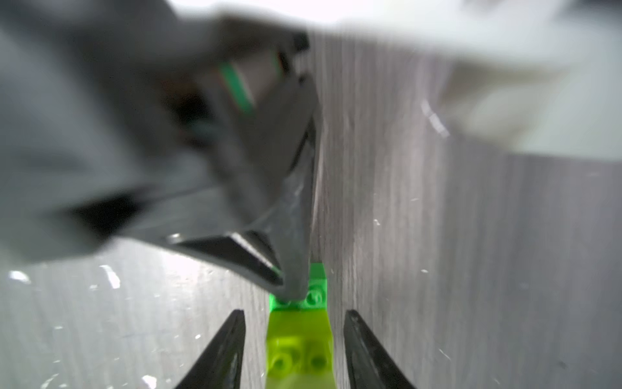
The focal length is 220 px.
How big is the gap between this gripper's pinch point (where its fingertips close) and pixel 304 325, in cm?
1.7

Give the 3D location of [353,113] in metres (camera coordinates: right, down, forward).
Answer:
(0.028, -0.042, 0.120)

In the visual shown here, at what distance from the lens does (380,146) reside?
0.402 feet

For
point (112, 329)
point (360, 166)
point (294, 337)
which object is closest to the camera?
point (294, 337)

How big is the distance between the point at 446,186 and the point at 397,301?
0.07 meters

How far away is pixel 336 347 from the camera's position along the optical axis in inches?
5.65

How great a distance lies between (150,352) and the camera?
14.7 cm

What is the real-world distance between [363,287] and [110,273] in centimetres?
16.1

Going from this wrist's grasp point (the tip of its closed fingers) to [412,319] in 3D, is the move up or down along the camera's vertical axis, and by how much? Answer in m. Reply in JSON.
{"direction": "down", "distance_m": 0.023}

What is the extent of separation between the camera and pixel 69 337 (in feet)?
0.48

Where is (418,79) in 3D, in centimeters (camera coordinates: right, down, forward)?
(6.2, -5.8, 11.7)

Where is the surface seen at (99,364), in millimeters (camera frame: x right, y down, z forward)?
(-140, 108, 150)

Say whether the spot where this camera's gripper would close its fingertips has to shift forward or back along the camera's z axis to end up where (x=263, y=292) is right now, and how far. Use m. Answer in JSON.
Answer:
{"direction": "forward", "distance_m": 0.043}

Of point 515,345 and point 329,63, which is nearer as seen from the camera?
point 329,63

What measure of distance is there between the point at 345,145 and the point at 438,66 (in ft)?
0.20

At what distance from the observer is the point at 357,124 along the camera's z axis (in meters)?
0.12

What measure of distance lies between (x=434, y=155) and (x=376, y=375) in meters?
0.11

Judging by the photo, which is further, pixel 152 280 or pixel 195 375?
pixel 152 280

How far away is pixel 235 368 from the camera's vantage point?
8.3 cm

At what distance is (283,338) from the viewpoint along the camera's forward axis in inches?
4.10

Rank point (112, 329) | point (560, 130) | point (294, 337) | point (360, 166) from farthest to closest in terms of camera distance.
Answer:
point (112, 329)
point (360, 166)
point (294, 337)
point (560, 130)

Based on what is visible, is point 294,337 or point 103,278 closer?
point 294,337

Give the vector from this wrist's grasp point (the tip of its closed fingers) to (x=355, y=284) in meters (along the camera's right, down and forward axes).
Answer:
(0.033, 0.001, 0.041)

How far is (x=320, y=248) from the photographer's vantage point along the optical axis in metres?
0.13

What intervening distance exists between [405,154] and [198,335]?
0.551 feet

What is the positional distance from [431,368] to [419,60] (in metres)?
0.18

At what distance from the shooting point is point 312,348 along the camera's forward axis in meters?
0.10
